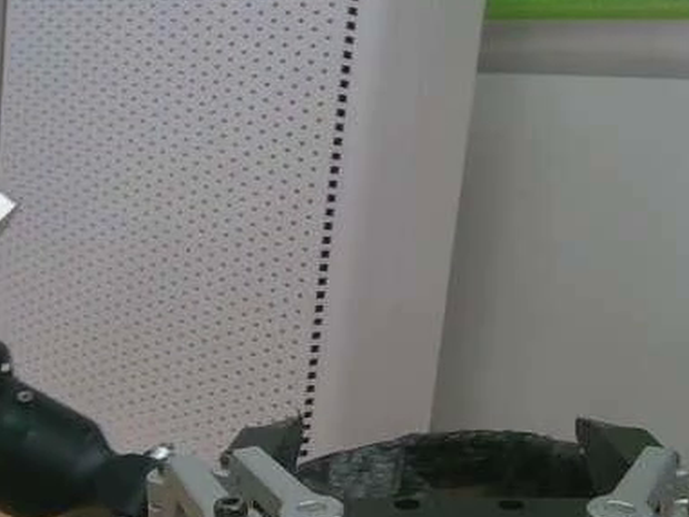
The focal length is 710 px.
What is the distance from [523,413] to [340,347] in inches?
20.99

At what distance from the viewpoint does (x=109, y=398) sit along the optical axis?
0.860 metres

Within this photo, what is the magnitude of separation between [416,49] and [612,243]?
507mm

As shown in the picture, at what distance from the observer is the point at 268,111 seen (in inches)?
28.61

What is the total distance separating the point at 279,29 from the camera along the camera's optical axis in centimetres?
71.8

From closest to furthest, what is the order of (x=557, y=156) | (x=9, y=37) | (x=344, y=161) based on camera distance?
(x=344, y=161)
(x=9, y=37)
(x=557, y=156)

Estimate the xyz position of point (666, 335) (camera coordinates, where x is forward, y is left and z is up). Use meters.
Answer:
(1.001, -0.475, -0.114)

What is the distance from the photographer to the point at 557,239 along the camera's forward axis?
1086 mm

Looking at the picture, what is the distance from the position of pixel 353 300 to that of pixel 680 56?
64.9 centimetres

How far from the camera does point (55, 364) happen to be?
0.910 metres

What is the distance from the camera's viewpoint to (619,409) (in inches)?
40.80

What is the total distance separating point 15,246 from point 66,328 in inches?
5.34

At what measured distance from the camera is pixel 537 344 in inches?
43.55

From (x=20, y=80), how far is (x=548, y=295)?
2.615 ft

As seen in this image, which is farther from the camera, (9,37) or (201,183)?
(9,37)

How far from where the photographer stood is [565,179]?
3.540 feet

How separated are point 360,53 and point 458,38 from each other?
0.559ft

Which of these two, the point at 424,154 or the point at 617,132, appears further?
the point at 617,132

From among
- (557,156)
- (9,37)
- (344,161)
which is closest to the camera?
(344,161)

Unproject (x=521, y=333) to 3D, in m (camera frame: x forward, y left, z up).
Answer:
(1.119, -0.287, -0.122)

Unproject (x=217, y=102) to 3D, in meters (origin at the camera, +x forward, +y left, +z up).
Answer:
(0.760, 0.131, 0.163)

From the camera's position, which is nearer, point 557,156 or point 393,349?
point 393,349

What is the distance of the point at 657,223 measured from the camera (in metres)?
1.006
